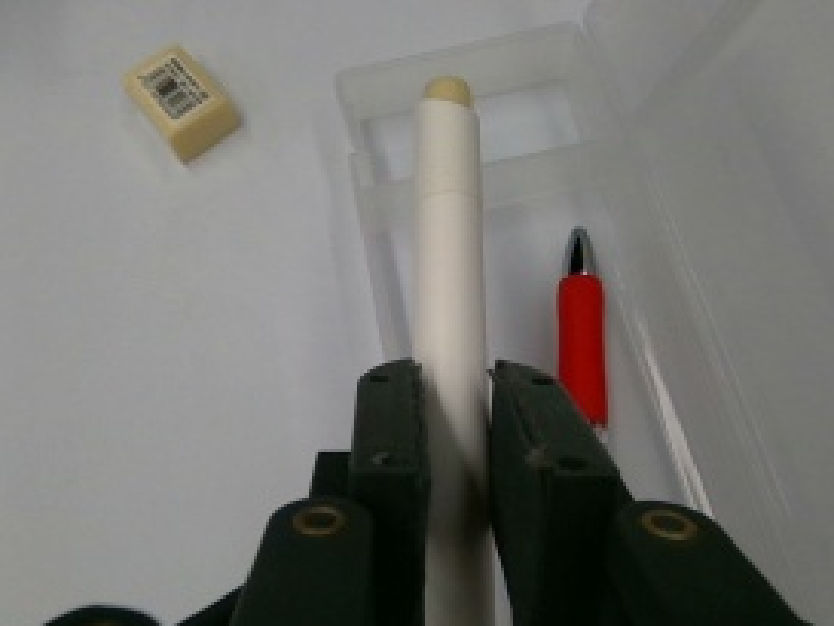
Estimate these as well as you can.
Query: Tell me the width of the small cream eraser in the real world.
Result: about 2.3cm
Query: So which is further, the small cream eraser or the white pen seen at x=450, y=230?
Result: the small cream eraser
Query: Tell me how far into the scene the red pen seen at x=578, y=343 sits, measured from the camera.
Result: about 15.8cm
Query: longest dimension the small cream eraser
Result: about 3.4cm
